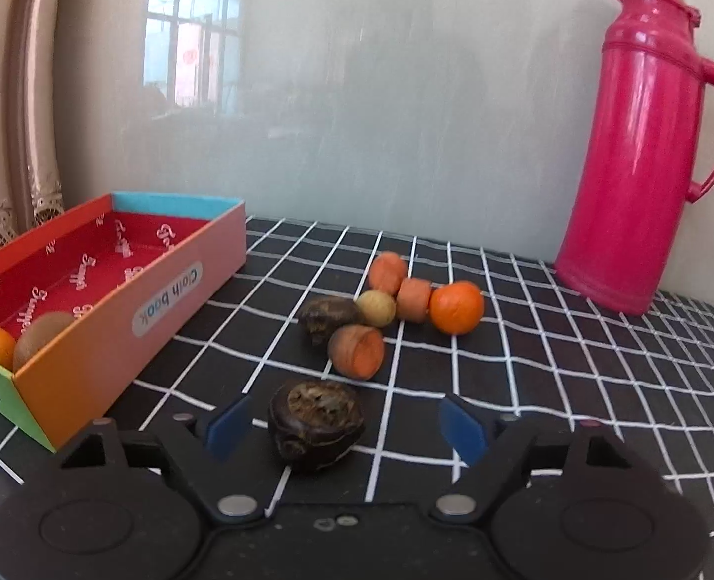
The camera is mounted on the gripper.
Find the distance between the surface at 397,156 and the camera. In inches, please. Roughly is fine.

I'd say 17 inches.

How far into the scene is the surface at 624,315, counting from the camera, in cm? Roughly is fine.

The camera is 32 centimeters from the surface at 624,315.

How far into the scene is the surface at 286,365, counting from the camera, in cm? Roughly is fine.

About 22 centimeters.

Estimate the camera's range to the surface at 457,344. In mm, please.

Roughly 250 millimeters.

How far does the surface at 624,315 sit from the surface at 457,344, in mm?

It comes to 226 millimeters.

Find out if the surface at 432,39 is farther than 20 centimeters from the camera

Yes

